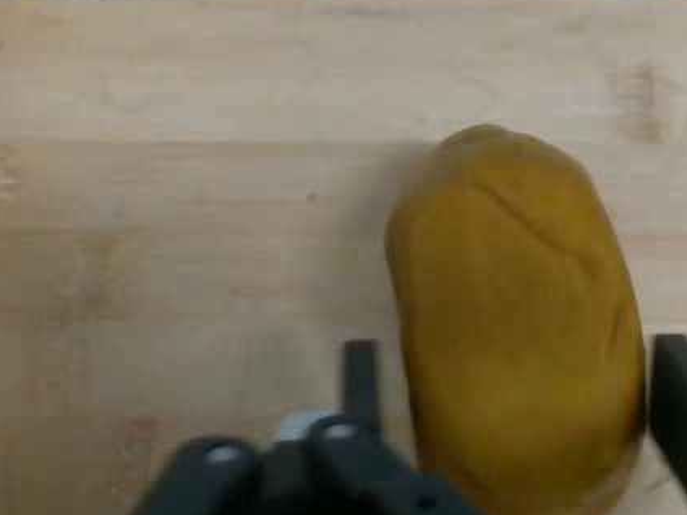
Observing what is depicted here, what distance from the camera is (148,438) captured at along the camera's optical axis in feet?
0.79

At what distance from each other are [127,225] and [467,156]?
0.10m

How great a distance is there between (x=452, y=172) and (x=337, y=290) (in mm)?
61

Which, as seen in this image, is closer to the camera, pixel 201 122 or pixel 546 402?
pixel 546 402

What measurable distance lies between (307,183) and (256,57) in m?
0.04

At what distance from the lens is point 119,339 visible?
9.78 inches

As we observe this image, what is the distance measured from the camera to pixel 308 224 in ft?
0.84

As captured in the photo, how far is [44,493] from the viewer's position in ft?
0.78

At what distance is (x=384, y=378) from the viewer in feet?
0.79

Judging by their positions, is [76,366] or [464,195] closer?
[464,195]

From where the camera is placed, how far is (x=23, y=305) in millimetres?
252

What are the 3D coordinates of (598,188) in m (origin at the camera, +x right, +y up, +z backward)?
(0.066, 0.018, -0.254)

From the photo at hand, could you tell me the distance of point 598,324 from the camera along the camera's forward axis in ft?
0.60

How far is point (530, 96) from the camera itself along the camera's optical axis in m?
0.26

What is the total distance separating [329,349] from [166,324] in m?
0.04

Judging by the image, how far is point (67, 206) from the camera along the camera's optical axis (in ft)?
0.85

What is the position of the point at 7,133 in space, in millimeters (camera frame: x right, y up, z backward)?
(-90, 33, -267)

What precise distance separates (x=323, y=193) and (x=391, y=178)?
1.8 cm

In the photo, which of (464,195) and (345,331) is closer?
(464,195)

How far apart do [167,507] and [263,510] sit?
0.02 meters

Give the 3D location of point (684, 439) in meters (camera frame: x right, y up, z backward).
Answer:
(0.059, -0.031, -0.168)
